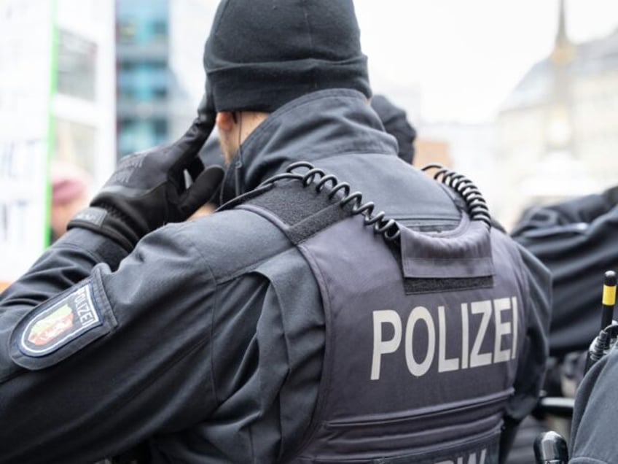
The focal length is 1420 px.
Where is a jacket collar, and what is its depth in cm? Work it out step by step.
Position in the image: (307, 137)
Opposite edges: (228, 168), (374, 112)
Span in the image = sqrt((374 - 228)^2 + (168 - 112)^2) = 156 px
True span: about 18.3 cm
Distance = focal length * true span / span in the image = 1420 * 18.3 / 156 = 166.6 cm
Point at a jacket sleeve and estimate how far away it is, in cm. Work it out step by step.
Position in the image: (533, 339)
Opposite edges: (519, 421), (540, 262)
Span in the image = sqrt((540 - 519)^2 + (421 - 262)^2) = 160 px
True span: about 20.9 cm
Distance = focal length * true span / span in the image = 1420 * 20.9 / 160 = 185.5 cm
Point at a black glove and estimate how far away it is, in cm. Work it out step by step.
Position in the image: (154, 188)
Opposite edges: (67, 227), (213, 125)
Span in the image = sqrt((213 - 67)^2 + (227 - 125)^2) = 178 px
True span: about 21.8 cm
Distance = focal length * true span / span in the image = 1420 * 21.8 / 178 = 173.9 cm
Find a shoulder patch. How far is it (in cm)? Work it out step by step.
Position in the image: (59, 328)
Opposite edges: (11, 357), (96, 306)
Span in the image = sqrt((96 - 11)^2 + (357 - 306)^2) = 99 px
True span: about 10.5 cm
Distance = focal length * true span / span in the image = 1420 * 10.5 / 99 = 150.6 cm
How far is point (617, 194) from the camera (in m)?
2.472
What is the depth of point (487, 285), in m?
1.680
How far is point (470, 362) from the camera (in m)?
1.649
